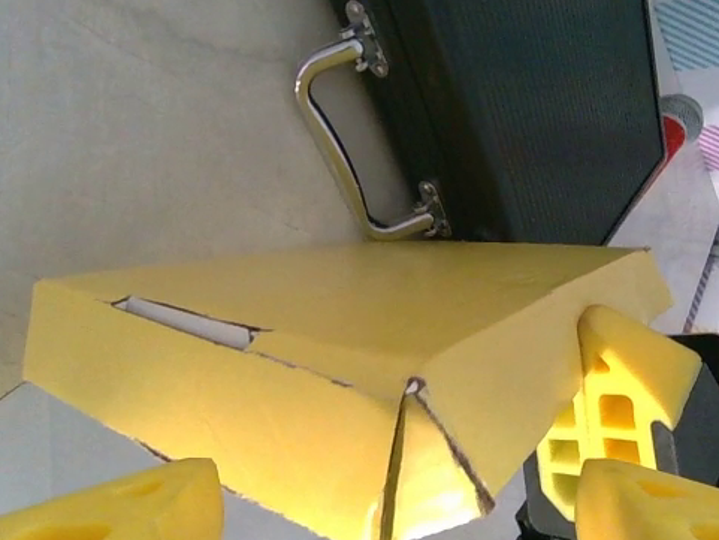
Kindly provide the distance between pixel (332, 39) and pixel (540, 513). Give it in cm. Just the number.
22.6
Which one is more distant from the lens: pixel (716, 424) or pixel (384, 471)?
pixel (716, 424)
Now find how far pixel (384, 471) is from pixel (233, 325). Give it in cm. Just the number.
5.4
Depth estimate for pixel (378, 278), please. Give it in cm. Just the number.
20.1
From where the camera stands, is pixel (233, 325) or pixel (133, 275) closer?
pixel (233, 325)
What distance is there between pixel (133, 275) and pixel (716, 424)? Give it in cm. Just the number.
19.5
